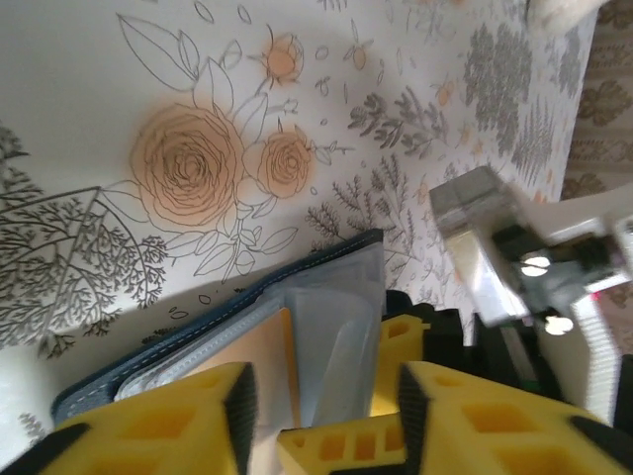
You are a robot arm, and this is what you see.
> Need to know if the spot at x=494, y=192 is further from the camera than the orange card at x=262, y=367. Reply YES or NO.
NO
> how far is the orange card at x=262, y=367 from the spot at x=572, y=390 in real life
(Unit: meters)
0.106 metres
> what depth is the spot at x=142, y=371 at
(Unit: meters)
0.118 metres
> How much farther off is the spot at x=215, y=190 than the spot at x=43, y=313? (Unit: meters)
0.032 metres
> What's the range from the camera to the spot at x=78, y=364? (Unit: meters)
0.110 metres
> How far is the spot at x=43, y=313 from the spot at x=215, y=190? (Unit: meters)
0.061 metres
